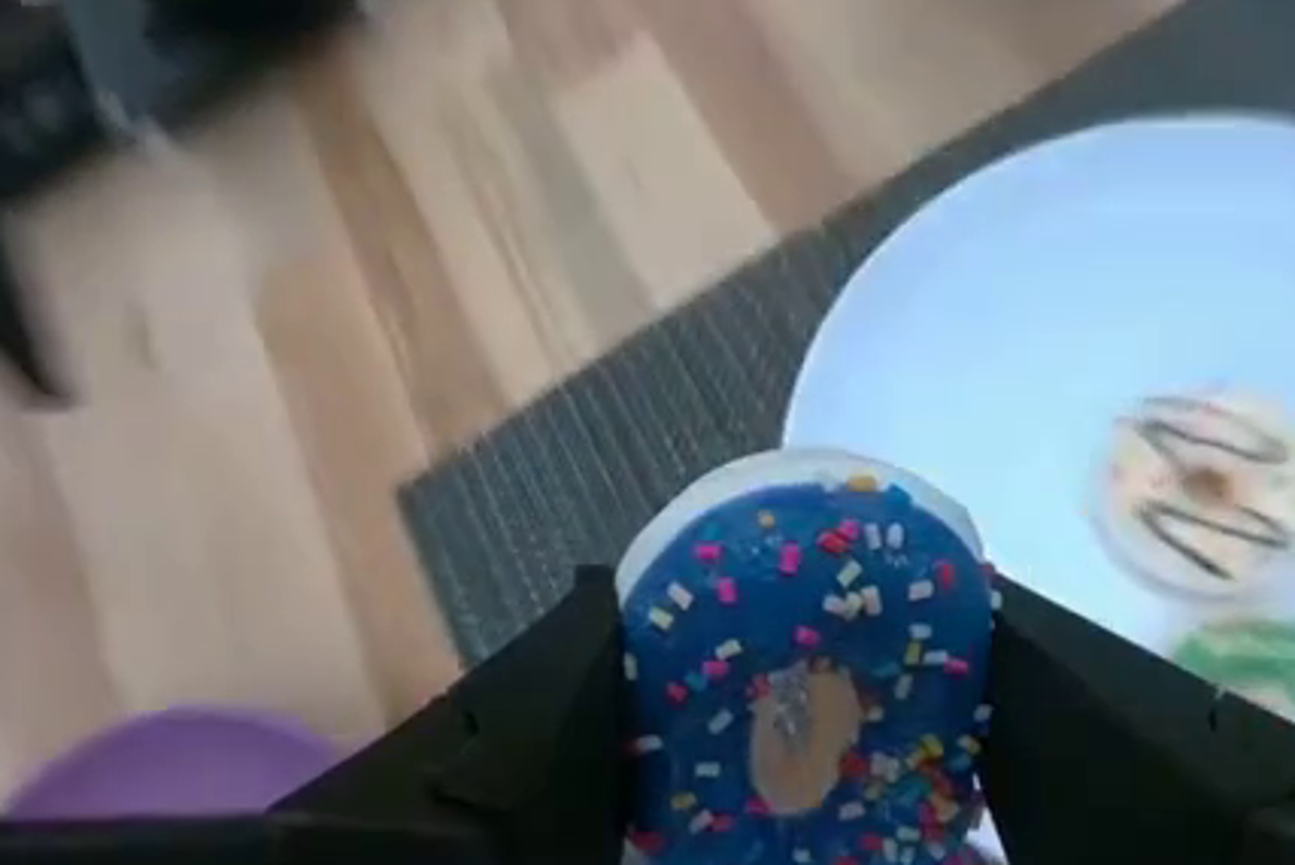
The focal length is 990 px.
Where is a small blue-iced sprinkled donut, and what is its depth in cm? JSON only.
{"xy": [805, 584], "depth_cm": 8.9}
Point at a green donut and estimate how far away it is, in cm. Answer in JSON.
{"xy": [1269, 660], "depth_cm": 21.4}
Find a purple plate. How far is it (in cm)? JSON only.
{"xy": [186, 763], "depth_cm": 29.8}
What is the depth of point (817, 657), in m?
0.090
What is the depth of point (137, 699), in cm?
32.0
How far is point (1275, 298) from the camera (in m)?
0.252
